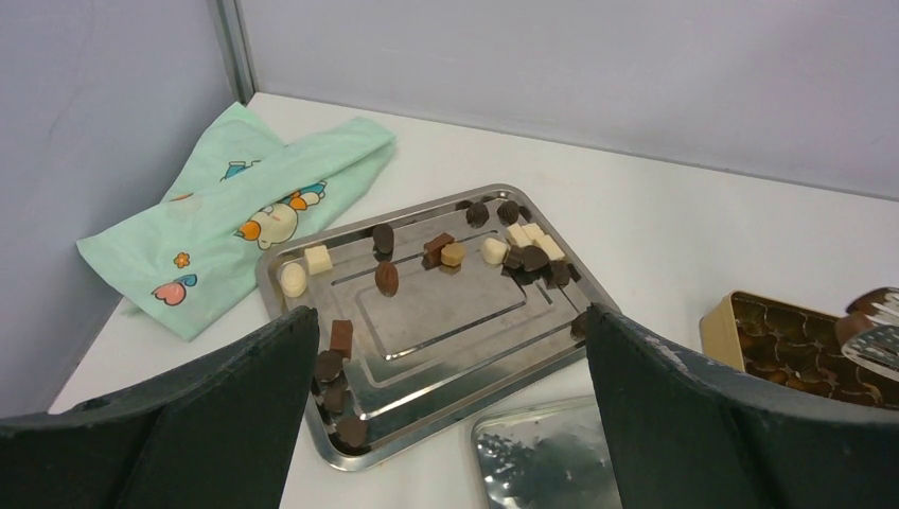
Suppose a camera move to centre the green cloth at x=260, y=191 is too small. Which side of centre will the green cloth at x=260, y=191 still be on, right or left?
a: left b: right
a: left

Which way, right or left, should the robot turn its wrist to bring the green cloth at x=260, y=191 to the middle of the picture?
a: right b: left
b: left

